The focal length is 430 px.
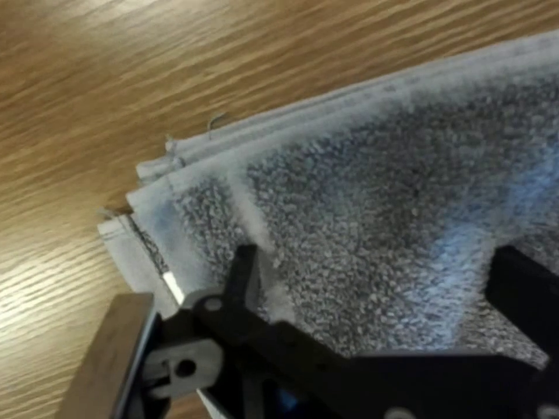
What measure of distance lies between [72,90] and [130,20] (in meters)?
0.032

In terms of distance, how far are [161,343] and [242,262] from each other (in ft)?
0.136

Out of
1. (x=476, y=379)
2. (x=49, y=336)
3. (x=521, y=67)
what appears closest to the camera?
(x=476, y=379)

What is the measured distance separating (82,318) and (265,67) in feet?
0.419

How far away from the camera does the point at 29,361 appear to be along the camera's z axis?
193 mm

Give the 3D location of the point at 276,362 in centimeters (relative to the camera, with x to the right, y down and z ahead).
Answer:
(0.0, 3.1, 8.6)

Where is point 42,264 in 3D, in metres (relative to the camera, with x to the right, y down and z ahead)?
(-0.093, 0.022, 0.175)

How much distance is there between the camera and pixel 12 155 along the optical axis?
6.30 inches

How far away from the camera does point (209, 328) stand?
0.350 ft

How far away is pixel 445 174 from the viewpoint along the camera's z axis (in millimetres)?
146

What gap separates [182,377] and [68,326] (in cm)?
10.2

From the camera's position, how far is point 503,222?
15.0cm

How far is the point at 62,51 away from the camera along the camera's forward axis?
0.481 ft

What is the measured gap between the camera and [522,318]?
130mm

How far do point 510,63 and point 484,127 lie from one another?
2.1cm

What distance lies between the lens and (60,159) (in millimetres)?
159

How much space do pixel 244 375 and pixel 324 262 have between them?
7.2 cm

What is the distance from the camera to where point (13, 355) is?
19.2 centimetres

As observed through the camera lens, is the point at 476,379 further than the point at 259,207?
No

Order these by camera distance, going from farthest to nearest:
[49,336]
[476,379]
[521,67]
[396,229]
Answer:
[49,336] → [396,229] → [521,67] → [476,379]

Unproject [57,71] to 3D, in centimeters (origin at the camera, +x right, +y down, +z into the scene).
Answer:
(-7.4, -4.6, 14.9)

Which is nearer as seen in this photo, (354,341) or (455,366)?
(455,366)
